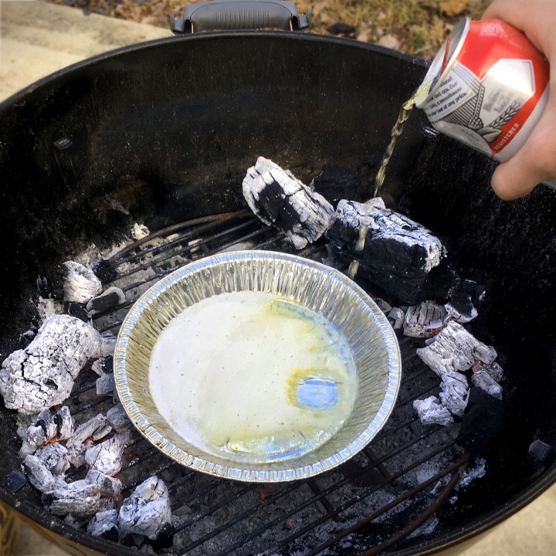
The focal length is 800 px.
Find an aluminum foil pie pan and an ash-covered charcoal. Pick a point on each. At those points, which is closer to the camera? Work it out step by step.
Aluminum foil pie pan: at (265, 385), depth ≈ 59.8 cm
Ash-covered charcoal: at (386, 247), depth ≈ 65.7 cm
Depths: 59.8 < 65.7
Closer to the camera: aluminum foil pie pan
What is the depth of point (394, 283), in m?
0.666
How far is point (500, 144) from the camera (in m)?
0.506
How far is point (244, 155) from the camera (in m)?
0.743
